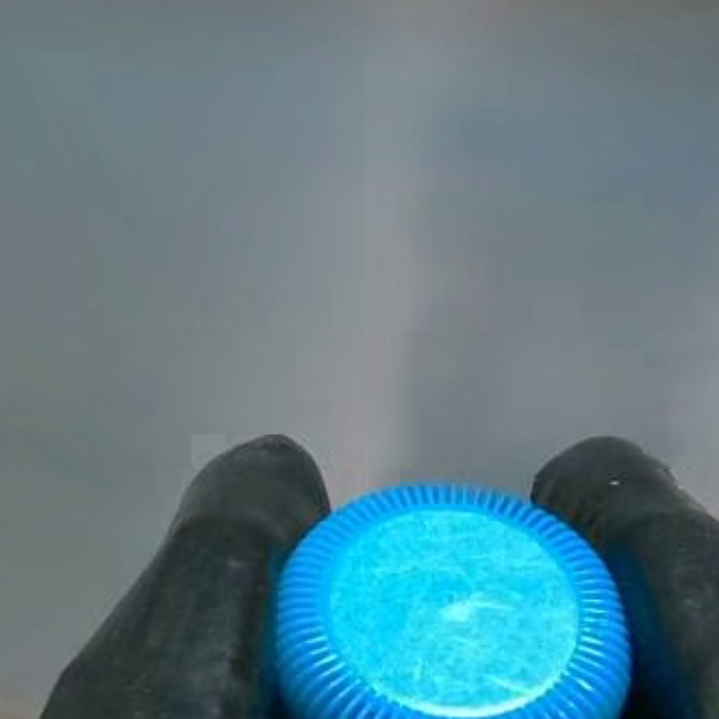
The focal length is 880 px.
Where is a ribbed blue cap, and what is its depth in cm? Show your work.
Location: (455, 650)
Opposite edges: (281, 678), (628, 678)
Apparent size = 628 - 281 = 347 px
Actual size: about 2.7 cm
Distance = focal length * actual size / apparent size = 880 * 2.7 / 347 = 6.8 cm
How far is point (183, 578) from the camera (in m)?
0.069
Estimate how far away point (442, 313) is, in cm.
18.3
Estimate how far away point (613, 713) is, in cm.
6.8
